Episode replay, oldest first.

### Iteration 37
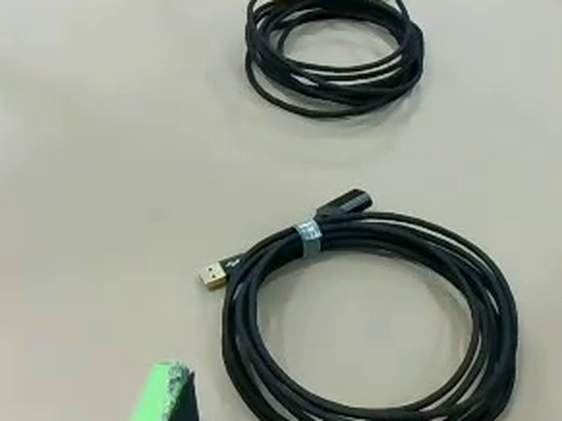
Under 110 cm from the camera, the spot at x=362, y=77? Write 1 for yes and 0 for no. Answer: 1
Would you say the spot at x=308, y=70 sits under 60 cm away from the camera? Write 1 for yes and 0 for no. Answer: 1
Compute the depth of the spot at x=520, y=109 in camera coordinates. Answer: ~47.5 cm

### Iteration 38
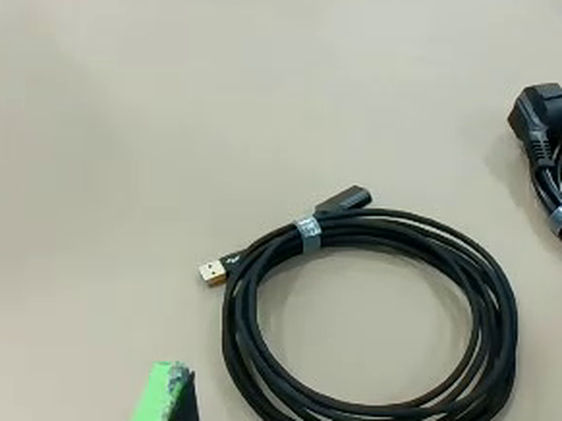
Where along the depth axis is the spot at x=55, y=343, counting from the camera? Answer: ~36.7 cm

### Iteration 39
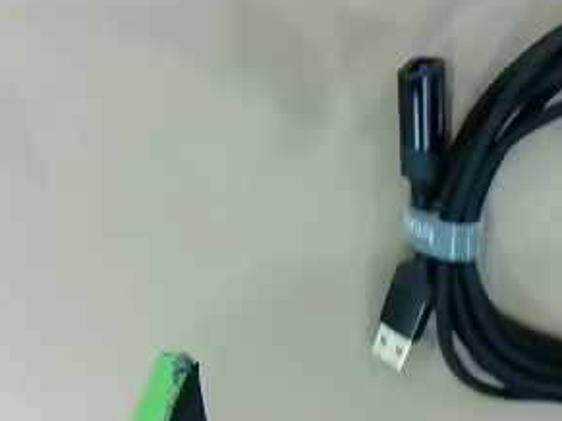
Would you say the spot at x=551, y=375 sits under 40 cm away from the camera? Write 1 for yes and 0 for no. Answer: 1
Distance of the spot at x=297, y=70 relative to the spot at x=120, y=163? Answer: ~5.8 cm
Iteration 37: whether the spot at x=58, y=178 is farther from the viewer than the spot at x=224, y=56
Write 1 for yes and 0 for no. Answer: 0
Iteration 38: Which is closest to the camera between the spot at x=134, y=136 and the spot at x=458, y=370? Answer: The spot at x=458, y=370
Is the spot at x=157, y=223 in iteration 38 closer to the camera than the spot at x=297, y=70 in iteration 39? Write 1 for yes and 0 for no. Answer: 0
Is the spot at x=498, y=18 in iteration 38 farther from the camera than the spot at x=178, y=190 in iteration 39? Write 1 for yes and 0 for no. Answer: 1
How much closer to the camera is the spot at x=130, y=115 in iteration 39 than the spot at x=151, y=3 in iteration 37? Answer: 38.2 cm
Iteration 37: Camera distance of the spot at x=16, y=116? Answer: ~48.9 cm
